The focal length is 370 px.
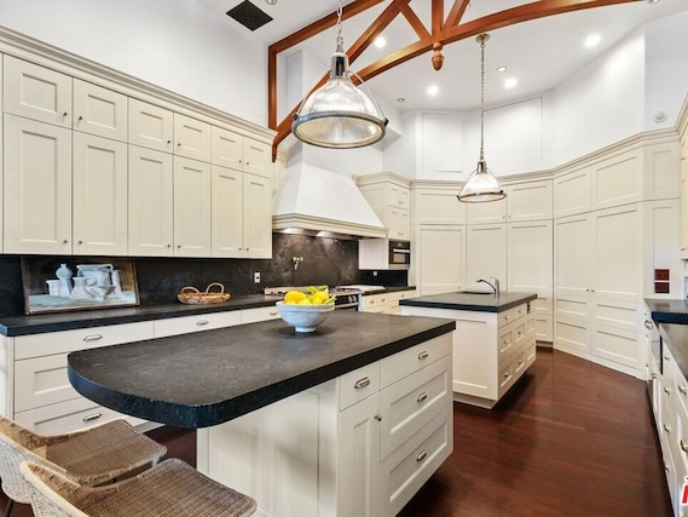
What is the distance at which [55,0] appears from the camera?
109 inches

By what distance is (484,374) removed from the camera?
3.10 m

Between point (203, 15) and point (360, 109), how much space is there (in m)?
3.08

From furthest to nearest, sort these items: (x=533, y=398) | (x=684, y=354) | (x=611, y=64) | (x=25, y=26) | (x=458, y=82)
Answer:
(x=458, y=82)
(x=611, y=64)
(x=533, y=398)
(x=25, y=26)
(x=684, y=354)

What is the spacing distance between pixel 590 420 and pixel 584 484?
1041mm

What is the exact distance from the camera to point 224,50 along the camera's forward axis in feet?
12.9

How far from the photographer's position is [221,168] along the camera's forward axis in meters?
3.55

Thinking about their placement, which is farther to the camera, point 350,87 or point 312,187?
point 312,187

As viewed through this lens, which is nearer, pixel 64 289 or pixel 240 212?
pixel 64 289

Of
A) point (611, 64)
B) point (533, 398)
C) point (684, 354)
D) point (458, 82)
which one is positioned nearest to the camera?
point (684, 354)

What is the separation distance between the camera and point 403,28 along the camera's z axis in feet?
13.6

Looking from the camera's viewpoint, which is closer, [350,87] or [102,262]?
[350,87]

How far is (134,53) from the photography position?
3.24 metres

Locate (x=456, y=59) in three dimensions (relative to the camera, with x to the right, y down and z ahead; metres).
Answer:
(1.47, -2.58, 4.73)

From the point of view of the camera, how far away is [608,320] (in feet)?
14.5

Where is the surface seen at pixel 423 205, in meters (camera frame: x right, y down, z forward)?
(1.32, -0.88, 6.00)

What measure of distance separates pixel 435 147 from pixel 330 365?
18.3 feet

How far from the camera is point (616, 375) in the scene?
4.05 m

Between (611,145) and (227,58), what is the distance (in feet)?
14.9

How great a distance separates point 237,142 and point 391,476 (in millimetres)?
3216

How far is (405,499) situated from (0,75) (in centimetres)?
334

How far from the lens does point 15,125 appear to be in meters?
2.34

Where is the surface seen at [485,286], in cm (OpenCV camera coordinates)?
(227, 45, 582)
